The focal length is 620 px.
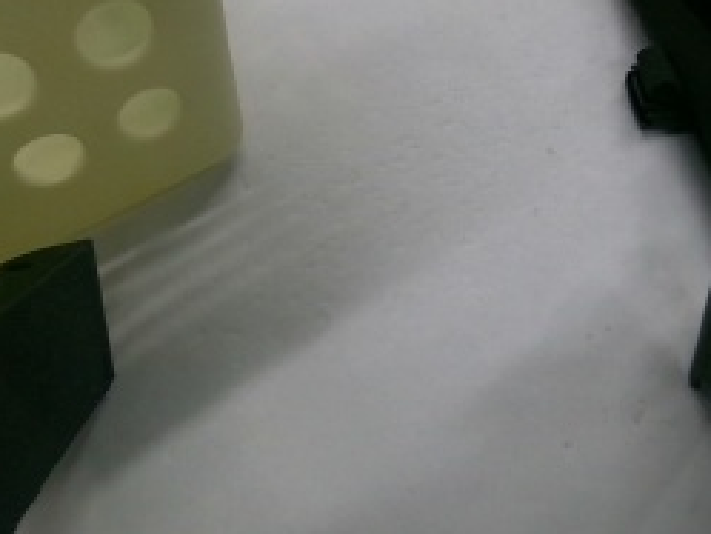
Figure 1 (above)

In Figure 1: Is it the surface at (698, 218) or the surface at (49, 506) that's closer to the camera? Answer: the surface at (49, 506)
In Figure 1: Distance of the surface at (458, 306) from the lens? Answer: around 101 millimeters
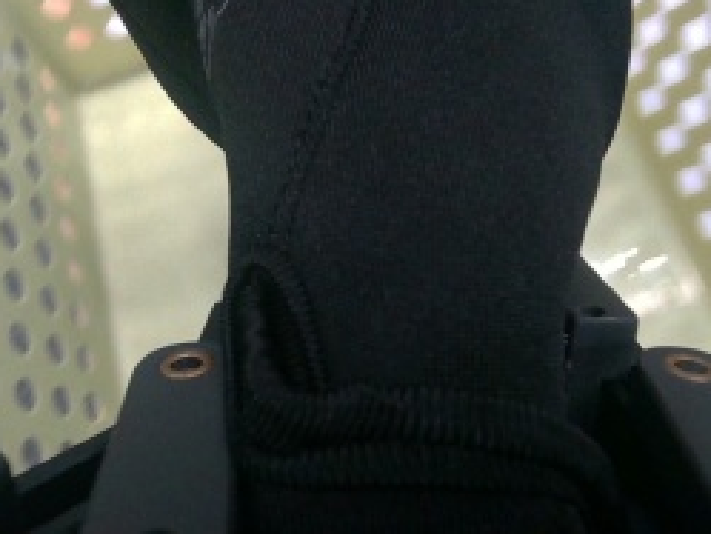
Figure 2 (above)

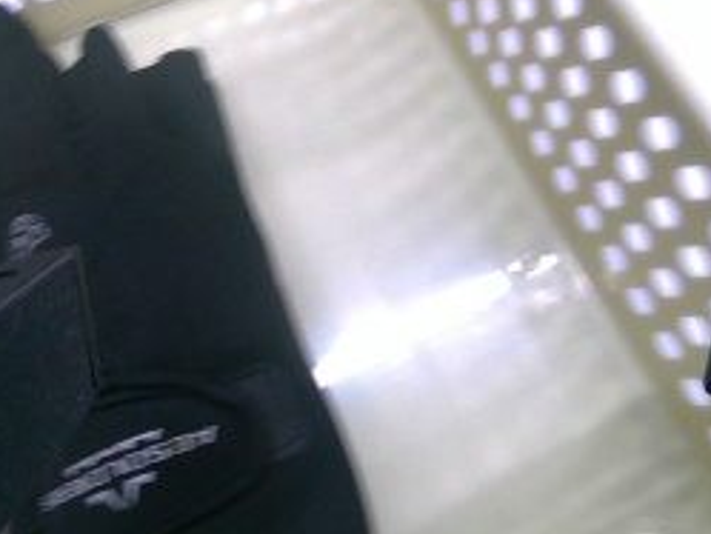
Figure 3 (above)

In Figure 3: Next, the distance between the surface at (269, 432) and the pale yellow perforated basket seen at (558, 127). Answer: around 126 millimeters
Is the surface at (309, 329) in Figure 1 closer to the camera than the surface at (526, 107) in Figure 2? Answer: no
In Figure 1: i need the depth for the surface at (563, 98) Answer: around 120 millimeters
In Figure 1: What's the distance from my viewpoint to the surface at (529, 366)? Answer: around 97 millimeters
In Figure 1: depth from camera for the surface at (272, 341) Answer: around 98 millimeters
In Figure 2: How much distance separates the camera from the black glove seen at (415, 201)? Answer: around 69 millimeters
